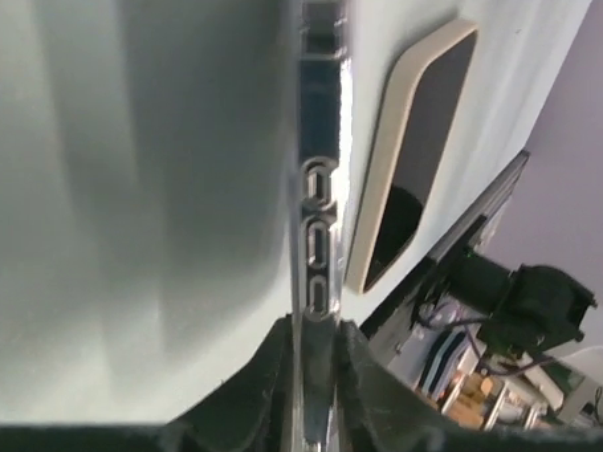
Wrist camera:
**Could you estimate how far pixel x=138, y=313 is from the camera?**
15.2 centimetres

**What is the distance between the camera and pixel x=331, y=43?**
9.2 centimetres

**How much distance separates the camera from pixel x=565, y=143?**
77.7 centimetres

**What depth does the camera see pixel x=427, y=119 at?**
25.3 centimetres

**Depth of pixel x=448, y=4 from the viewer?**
24.8 centimetres

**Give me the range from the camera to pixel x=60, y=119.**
10.1 centimetres

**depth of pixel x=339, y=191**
10.2 centimetres

